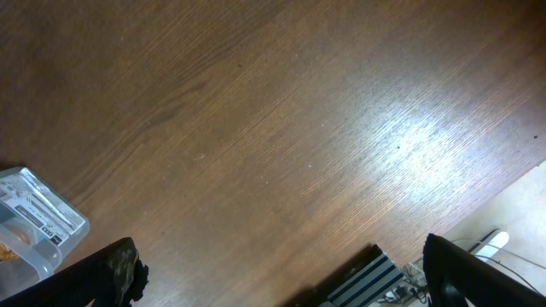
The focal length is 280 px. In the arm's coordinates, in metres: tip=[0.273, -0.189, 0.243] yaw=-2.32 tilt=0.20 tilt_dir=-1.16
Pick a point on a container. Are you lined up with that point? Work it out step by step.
Container: at (44, 226)
Where the gripper would land: (255, 130)
Offset right in the image ≈ -0.225 m
Offset up in the image ≈ -0.090 m
Image right, in the arm's axes = (cos(yaw), sin(yaw)) = (cos(-2.32), sin(-2.32)) = (-0.681, -0.732)
Image up, in the arm's axes = (-sin(yaw), cos(yaw)) = (0.732, -0.681)
Move = offset right × image right + offset up × image up = -0.225 × (-0.681, -0.732) + (-0.090) × (0.732, -0.681) = (0.087, 0.226) m
Target = tip + move = (0.273, -0.189) + (0.087, 0.226) = (0.360, 0.037) m
Distance to move = √(0.087² + 0.226²) = 0.242 m
Lined up (within 0.02 m)? 0.242 ≥ 0.02, so no
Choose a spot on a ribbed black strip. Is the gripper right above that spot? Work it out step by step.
Ribbed black strip: at (342, 291)
Where the gripper would land: (255, 130)
Offset right in the image ≈ 0.122 m
Offset up in the image ≈ -0.231 m
Image right, in the arm's axes = (cos(yaw), sin(yaw)) = (cos(-2.32), sin(-2.32)) = (-0.681, -0.732)
Image up, in the arm's axes = (-sin(yaw), cos(yaw)) = (0.732, -0.681)
Move = offset right × image right + offset up × image up = 0.122 × (-0.681, -0.732) + (-0.231) × (0.732, -0.681) = (-0.252, 0.068) m
Target = tip + move = (0.273, -0.189) + (-0.252, 0.068) = (0.021, -0.121) m
Distance to move = √((-0.252)² + 0.068²) = 0.261 m
Lined up (within 0.02 m)? 0.261 ≥ 0.02, so no
